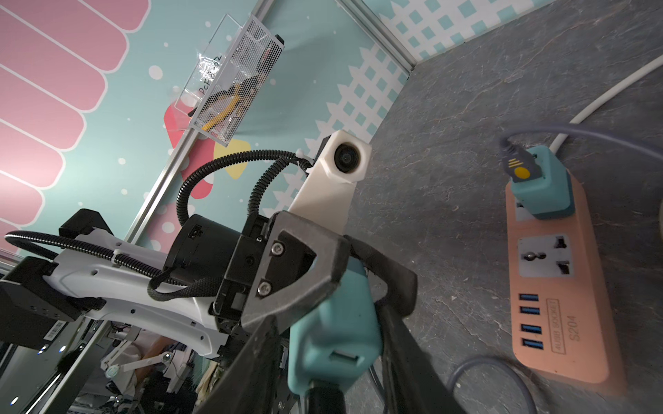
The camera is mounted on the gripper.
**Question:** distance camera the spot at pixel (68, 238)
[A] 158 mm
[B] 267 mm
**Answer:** B

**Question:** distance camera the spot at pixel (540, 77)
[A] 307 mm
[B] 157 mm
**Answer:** A

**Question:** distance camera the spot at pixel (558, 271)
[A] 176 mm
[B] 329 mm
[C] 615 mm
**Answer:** A

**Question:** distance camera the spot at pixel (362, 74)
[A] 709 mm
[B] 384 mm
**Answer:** A

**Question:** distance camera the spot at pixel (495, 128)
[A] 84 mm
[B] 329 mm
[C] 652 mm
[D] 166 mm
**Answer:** B

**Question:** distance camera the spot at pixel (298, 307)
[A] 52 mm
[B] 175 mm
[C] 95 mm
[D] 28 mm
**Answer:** C

